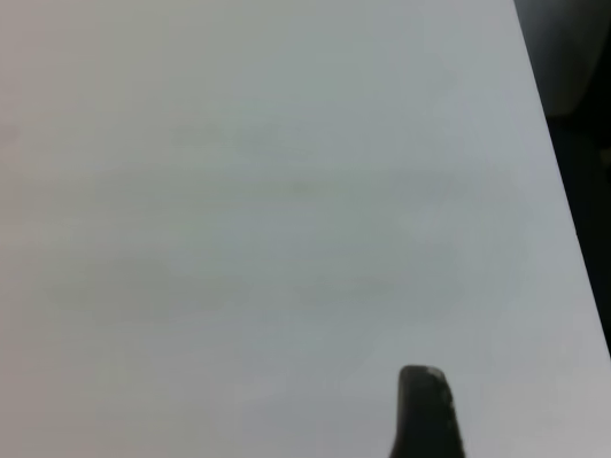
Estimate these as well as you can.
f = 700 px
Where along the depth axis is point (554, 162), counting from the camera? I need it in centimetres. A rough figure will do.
Roughly 57 cm from the viewpoint.
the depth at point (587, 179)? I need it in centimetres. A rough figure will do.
Depth: 73 cm.
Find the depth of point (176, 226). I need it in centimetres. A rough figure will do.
That's 53 cm.
